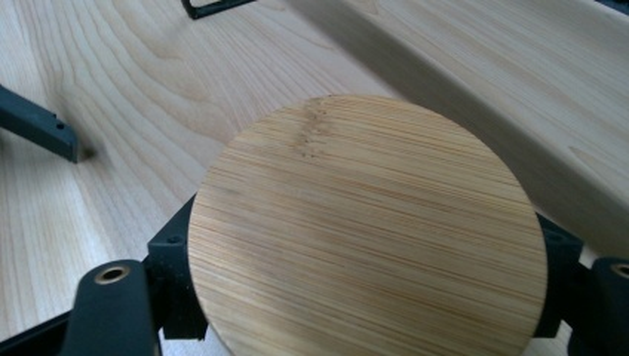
Estimate the distance between the camera and point x=150, y=33. (in inches)
Answer:
It's 12.4 inches away.
Kindly provide the distance between point x=519, y=149 and point x=258, y=252. (in inches)
Answer:
My estimate is 10.2 inches.
Where along the depth axis is point x=450, y=174, counting from the camera in inches?
Answer:
Around 2.9 inches.
Please tell me the depth of point x=258, y=252 as seen from the camera. (in inches)
Answer:
2.6 inches.
In terms of distance from the camera, does point x=341, y=171 exceed point x=376, y=85? (Y/N)
Answer:
N
Between point x=343, y=202 and point x=519, y=149, which is nearer the lens?
Answer:
Point x=343, y=202, I think.
How far off is point x=341, y=171 from point x=376, y=85 in inches?
Answer:
~9.2 inches
